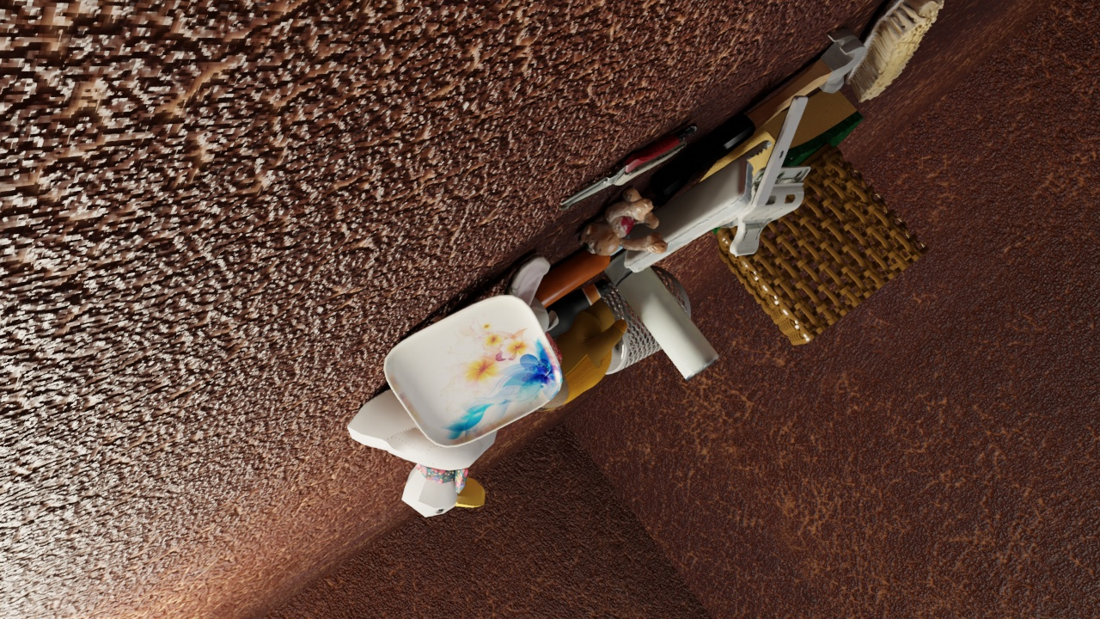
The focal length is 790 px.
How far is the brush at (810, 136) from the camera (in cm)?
124.3
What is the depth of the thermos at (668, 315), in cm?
128.2
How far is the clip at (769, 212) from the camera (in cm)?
112.0
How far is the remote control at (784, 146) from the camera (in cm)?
101.2
